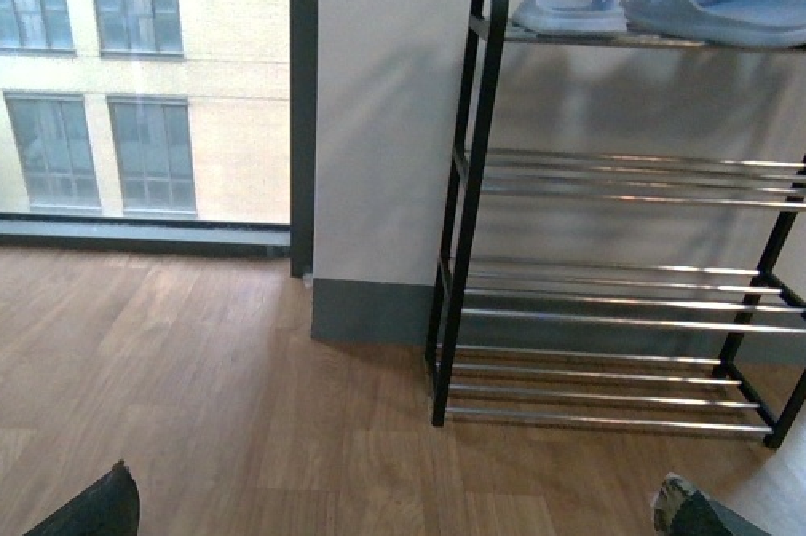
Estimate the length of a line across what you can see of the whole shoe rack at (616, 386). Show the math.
Actual span ≈ 51.9 cm
Opposite edges: (447, 192), (787, 236)
Apparent span = √((787 − 447)² + (236 − 192)²) = 343 px
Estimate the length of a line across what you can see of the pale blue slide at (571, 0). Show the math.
Actual span ≈ 10.2 cm
Opposite edges: (524, 0), (616, 0)
Apparent span = 616 − 524 = 92 px
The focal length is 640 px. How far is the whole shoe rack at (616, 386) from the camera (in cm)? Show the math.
Distance = focal length × actual span ÷ apparent span = 640 × 51.9 ÷ 343 = 96.8 cm
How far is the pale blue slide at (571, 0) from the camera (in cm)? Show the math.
Distance = focal length × actual span ÷ apparent span = 640 × 10.2 ÷ 92 = 71.0 cm
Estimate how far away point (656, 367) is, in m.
1.05
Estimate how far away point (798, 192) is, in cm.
80.9
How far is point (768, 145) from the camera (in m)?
0.88
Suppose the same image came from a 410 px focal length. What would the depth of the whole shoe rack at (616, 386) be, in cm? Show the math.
Distance = focal length × actual span ÷ apparent span = 410 × 51.9 ÷ 343 = 62.0 cm
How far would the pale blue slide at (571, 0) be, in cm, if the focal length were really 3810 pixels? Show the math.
Distance = focal length × actual span ÷ apparent span = 3810 × 10.2 ÷ 92 = 422.4 cm
